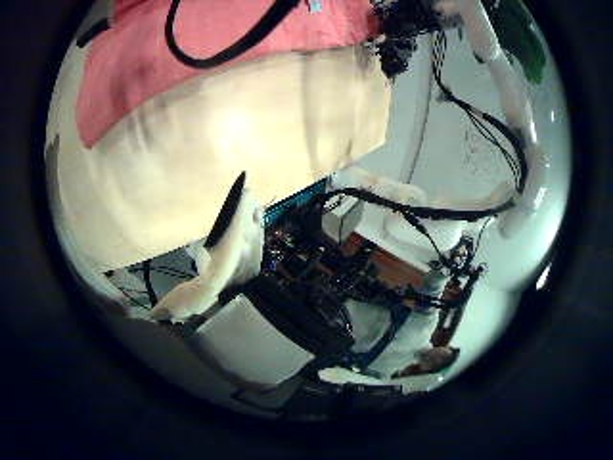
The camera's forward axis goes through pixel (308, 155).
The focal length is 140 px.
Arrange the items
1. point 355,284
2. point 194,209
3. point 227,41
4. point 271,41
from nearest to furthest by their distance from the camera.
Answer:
1. point 227,41
2. point 271,41
3. point 194,209
4. point 355,284

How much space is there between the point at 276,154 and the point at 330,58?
253 mm

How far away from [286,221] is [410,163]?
1.109 m

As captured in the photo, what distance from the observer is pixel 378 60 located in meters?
0.456

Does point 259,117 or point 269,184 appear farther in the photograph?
point 269,184

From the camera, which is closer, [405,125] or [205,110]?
[205,110]

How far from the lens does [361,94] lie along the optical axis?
43.1 centimetres

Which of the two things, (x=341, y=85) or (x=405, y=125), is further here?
(x=405, y=125)

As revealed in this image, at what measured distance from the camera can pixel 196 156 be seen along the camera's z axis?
0.178m

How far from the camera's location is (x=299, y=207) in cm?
45.6

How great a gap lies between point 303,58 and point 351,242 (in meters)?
1.785

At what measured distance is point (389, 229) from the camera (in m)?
0.316

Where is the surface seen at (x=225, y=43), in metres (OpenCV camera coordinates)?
(-0.094, -0.127, 0.121)

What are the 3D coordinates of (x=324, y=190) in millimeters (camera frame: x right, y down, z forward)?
(59, 132, 531)

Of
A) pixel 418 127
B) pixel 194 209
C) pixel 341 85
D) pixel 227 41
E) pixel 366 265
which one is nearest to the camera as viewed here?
pixel 227 41

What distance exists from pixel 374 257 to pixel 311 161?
5.299 ft

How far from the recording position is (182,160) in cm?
16.4

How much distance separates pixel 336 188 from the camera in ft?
1.688

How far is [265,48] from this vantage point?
0.170m

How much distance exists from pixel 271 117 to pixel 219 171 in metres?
0.127

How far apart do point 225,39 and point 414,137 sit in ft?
4.083

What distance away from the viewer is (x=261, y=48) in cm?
16.7

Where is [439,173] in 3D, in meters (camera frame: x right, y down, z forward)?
(1.005, 0.139, 0.861)
